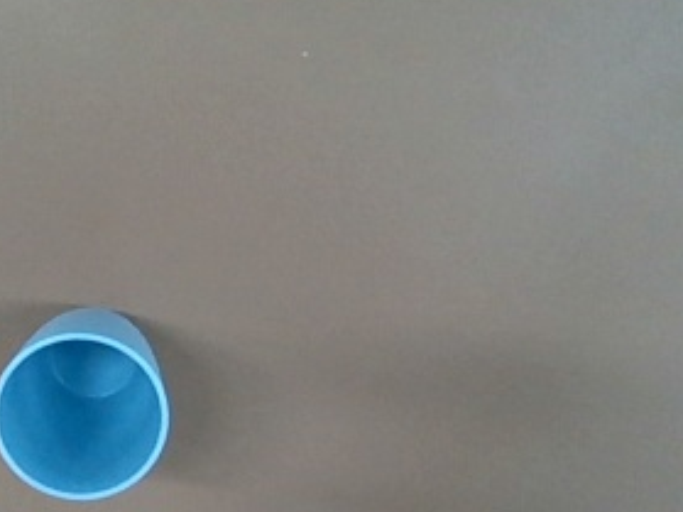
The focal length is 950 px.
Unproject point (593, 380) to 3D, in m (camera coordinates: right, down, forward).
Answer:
(0.138, 0.071, 0.553)

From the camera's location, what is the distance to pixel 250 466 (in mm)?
531

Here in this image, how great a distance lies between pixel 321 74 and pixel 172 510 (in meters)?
0.254

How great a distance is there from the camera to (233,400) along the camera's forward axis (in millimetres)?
522

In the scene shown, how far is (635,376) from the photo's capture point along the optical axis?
557 mm

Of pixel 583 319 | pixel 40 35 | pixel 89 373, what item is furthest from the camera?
pixel 583 319

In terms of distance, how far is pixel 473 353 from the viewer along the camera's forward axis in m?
0.539

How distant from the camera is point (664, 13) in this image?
0.523 m

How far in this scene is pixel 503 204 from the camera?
0.527 m

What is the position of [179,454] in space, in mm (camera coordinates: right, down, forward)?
(-91, 112, 523)

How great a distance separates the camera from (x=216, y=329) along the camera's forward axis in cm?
51.4

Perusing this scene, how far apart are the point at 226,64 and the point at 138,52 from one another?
0.148 ft

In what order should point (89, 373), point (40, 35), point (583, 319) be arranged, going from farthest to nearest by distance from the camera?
point (583, 319)
point (89, 373)
point (40, 35)

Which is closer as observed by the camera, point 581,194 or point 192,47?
point 192,47

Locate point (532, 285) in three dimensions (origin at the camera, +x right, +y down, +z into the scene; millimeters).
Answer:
(101, 17, 538)

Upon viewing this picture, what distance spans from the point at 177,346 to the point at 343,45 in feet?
0.588

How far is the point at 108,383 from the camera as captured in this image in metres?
0.505

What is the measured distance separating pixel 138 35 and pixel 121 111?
38mm

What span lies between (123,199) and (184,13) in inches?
3.87

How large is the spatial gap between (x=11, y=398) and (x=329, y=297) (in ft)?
0.596

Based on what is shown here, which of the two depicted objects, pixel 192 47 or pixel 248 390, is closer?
pixel 192 47

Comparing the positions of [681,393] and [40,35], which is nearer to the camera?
[40,35]

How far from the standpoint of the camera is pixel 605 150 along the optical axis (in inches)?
20.89
